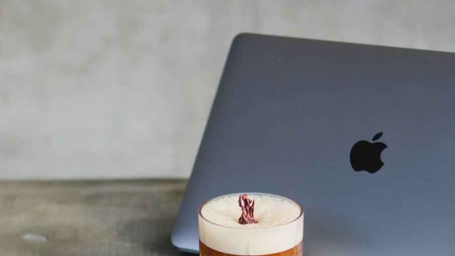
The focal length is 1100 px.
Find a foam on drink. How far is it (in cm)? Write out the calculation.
Position in the image: (251, 235)
Edges: (199, 226), (303, 225)
Apparent size = √((303 − 199)² + (226 − 225)²) = 104 px
Actual size ≈ 7.8 cm
Distance from the camera = focal length × actual size ÷ apparent size = 1100 × 7.8 ÷ 104 = 82.5 cm
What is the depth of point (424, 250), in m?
0.871
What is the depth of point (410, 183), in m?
0.884
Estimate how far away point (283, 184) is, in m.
0.927
